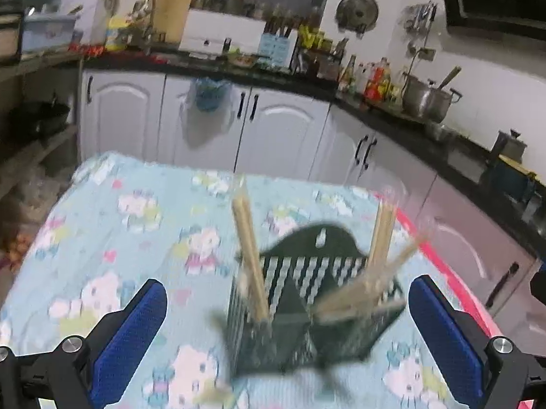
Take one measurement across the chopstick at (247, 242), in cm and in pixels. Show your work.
Physical size ≈ 11.6 cm
Edges: (238, 195), (263, 321)
Size in pixels = √((263 − 238)² + (321 − 195)²) = 128 px
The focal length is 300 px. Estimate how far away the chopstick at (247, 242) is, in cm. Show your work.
Distance = focal length × physical size ÷ size in pixels = 300 × 11.6 ÷ 128 = 27.2 cm
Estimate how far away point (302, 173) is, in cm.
162.7
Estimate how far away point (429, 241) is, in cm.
77.3
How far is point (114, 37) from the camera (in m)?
1.38
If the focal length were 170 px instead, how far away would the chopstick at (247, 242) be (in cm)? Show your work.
Distance = focal length × physical size ÷ size in pixels = 170 × 11.6 ÷ 128 = 15.4 cm
